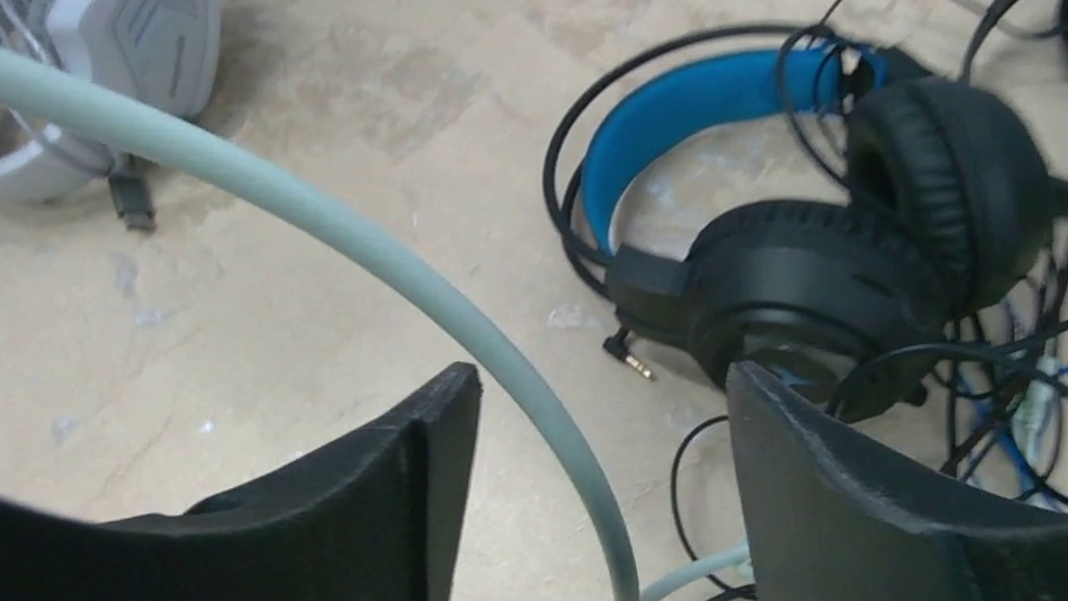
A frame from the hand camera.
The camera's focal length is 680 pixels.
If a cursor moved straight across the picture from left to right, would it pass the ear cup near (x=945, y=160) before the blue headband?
No.

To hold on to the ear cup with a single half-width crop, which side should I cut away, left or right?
Left.

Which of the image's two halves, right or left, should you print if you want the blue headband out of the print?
Left.

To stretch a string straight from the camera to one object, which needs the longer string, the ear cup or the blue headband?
The blue headband.

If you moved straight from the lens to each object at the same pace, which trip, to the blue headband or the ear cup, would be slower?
The blue headband.

